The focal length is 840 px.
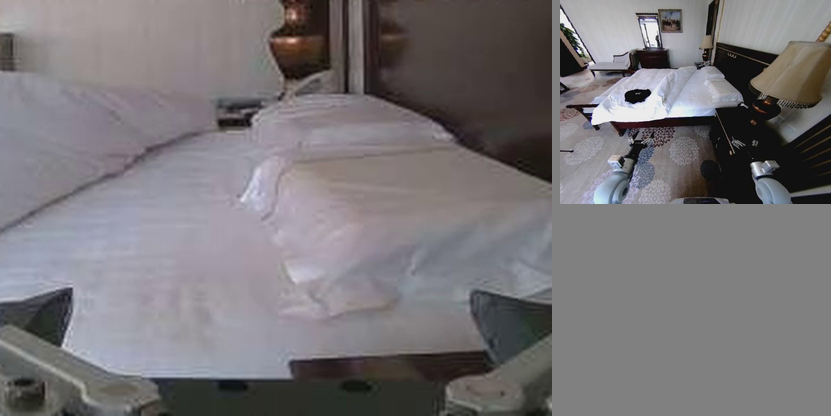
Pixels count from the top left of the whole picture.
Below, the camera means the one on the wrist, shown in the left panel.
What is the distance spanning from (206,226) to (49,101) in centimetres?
45.9

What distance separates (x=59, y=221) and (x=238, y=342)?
2.241 feet

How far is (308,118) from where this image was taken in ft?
6.826

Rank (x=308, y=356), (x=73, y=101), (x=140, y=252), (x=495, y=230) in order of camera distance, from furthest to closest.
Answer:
(x=73, y=101)
(x=140, y=252)
(x=495, y=230)
(x=308, y=356)

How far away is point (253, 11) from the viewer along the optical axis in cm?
436.5

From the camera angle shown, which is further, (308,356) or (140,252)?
(140,252)

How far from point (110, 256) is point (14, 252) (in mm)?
171

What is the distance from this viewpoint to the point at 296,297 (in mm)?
1051

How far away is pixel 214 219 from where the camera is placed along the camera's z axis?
5.002ft

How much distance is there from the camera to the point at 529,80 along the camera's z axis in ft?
4.959

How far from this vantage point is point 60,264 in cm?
127.7

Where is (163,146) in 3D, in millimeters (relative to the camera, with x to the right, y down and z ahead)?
(-318, -173, 2354)

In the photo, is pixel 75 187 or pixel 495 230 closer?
pixel 495 230

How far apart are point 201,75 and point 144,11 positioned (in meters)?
0.455

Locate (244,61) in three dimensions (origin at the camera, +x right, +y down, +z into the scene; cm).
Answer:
(-16.7, -78.2, 441.9)

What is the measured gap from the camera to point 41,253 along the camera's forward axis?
1.335 metres

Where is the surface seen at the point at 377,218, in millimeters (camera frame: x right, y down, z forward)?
(127, 10, 1071)

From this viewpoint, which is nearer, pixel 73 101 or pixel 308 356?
pixel 308 356

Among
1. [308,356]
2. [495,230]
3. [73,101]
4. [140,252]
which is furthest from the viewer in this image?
[73,101]

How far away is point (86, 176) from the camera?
180.3 cm

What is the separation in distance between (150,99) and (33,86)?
520mm

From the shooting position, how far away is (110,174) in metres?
1.941

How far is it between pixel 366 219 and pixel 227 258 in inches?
10.72
